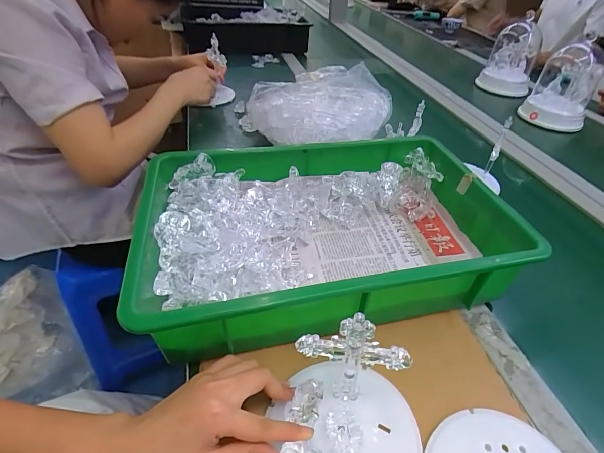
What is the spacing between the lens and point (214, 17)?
1124mm

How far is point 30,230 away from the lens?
27.63 inches

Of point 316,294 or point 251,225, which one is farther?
point 251,225

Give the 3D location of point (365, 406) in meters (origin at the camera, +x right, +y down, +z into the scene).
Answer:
(0.057, 0.160, 0.304)

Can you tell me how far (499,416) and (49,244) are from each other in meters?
0.810

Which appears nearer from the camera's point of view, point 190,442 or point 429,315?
point 190,442

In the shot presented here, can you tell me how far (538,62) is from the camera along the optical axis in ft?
3.026

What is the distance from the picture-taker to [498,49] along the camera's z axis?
0.940m

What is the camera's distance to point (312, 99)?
606 mm

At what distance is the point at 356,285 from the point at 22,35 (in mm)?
577

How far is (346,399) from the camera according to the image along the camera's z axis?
12.15 inches

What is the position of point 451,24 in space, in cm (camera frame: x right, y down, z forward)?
(63.9, -86.1, 143.2)

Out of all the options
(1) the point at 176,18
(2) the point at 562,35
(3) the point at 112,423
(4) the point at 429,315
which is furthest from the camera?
(2) the point at 562,35

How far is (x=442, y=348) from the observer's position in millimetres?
359

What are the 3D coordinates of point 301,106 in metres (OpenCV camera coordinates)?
(0.001, -0.208, 0.603)

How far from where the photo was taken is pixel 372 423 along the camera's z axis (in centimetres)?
29.6

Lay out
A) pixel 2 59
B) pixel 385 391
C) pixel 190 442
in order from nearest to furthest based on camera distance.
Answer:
1. pixel 190 442
2. pixel 385 391
3. pixel 2 59

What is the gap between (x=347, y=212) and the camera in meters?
0.492

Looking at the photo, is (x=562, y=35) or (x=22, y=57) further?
(x=562, y=35)

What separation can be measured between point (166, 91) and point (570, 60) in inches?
36.25

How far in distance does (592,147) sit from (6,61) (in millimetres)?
1399

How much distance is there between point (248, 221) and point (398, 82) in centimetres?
76.0

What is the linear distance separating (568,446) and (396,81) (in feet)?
3.042
